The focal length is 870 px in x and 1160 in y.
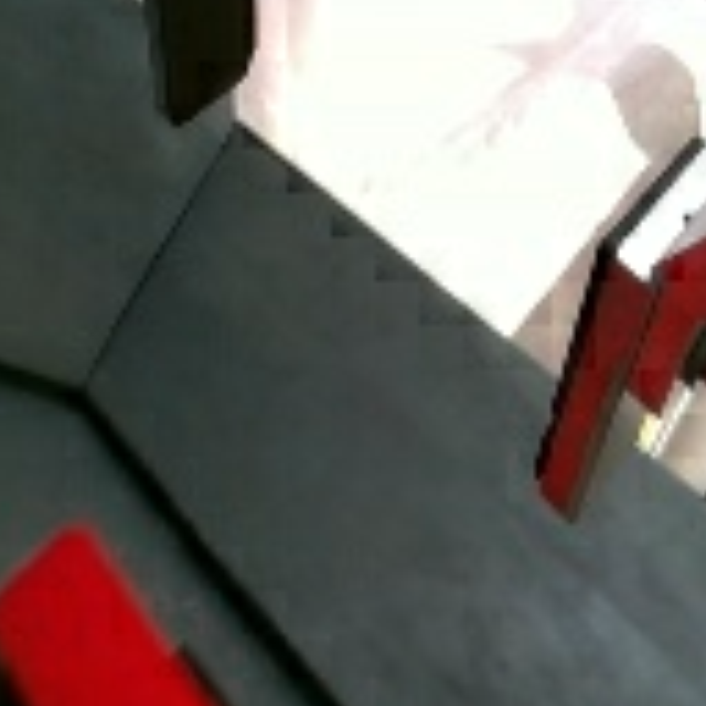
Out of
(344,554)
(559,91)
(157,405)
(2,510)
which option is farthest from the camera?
(559,91)

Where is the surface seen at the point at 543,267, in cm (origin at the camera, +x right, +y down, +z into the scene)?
(12.6, -4.2, 58.3)

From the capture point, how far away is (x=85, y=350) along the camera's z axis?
0.464 meters

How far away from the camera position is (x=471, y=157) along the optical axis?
62.6cm

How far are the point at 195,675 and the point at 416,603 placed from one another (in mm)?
164

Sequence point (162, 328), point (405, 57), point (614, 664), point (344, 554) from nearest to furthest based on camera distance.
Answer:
point (614, 664) → point (344, 554) → point (162, 328) → point (405, 57)

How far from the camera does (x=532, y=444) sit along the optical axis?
449 mm

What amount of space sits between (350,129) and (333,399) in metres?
0.268

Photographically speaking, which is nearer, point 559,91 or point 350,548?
point 350,548

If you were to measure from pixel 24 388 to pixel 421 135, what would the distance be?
1.097ft

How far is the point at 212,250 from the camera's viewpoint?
0.530 m

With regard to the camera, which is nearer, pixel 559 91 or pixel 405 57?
pixel 559 91

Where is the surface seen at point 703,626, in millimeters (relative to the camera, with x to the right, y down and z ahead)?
(157, 92, 388)

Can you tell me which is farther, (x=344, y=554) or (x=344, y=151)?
(x=344, y=151)

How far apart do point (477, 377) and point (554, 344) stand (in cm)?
11.3

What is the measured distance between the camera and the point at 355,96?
68.7cm

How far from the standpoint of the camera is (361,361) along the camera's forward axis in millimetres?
477

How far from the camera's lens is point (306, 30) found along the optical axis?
0.725 meters

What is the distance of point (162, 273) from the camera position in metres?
0.518

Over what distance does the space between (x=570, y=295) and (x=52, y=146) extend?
0.326 meters

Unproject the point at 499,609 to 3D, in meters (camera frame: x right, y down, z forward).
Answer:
(0.066, 0.087, 0.388)

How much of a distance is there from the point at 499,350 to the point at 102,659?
0.377 m

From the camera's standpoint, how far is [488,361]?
48.1cm
